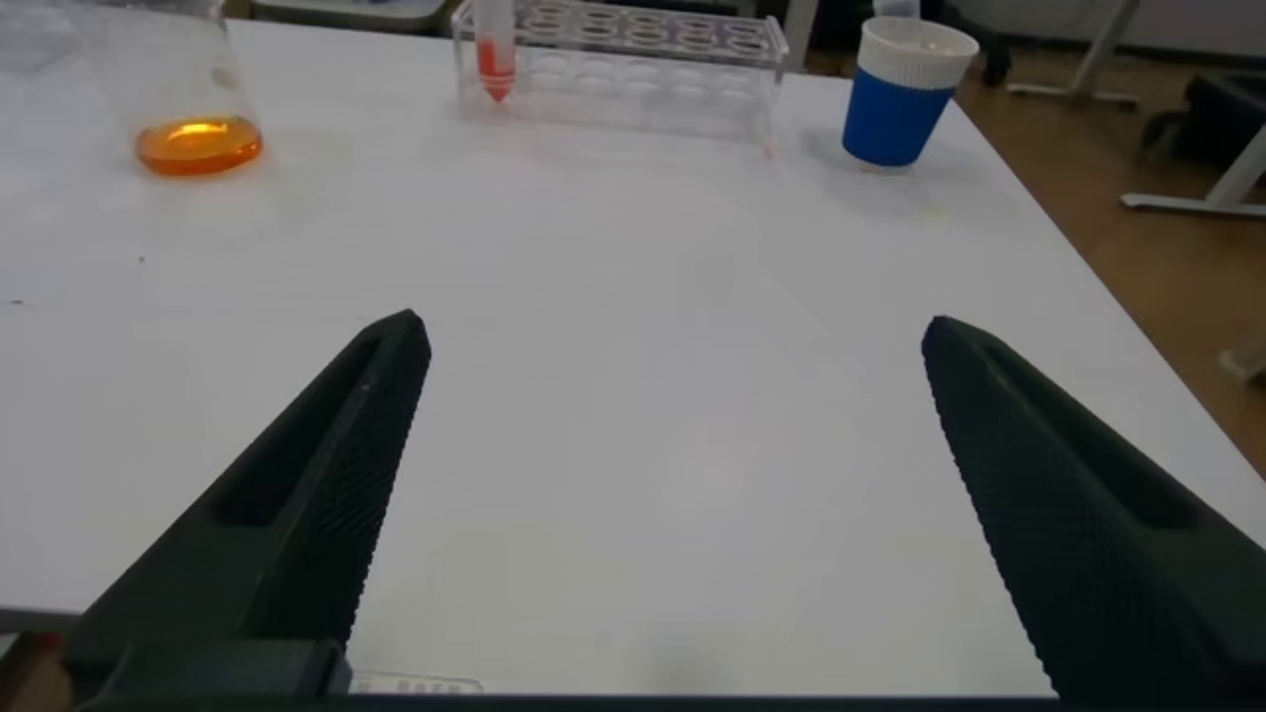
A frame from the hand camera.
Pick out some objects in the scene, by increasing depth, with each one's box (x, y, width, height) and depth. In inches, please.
- glass flask with orange liquid: [67, 0, 196, 176], 14.7 in
- blue paper cup: [843, 16, 136, 152], 16.7 in
- test tube with red liquid: [473, 0, 43, 103], 18.0 in
- clear plastic tube rack: [453, 0, 336, 142], 20.5 in

